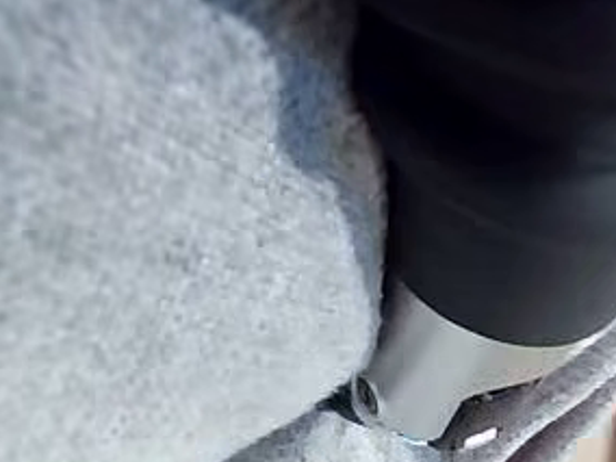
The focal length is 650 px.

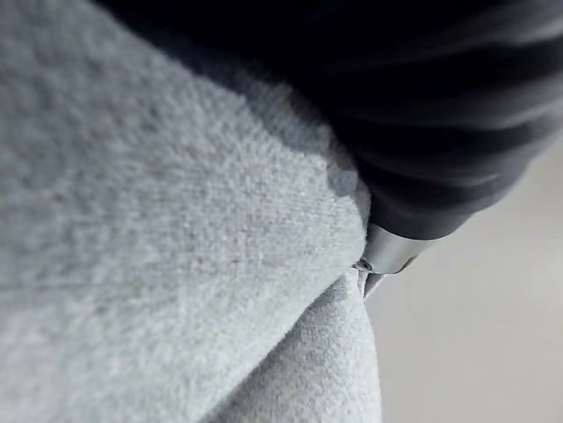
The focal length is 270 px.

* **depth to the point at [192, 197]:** 5 centimeters
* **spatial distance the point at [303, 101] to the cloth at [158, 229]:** 4 centimeters
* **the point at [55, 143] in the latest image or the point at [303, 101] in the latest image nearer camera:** the point at [55, 143] in the latest image
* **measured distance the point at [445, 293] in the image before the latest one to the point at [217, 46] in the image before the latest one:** 4 centimeters
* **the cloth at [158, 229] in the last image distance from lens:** 5 centimeters
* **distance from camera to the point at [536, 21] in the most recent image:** 4 centimeters
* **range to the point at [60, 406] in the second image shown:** 4 centimeters
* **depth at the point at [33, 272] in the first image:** 6 centimeters
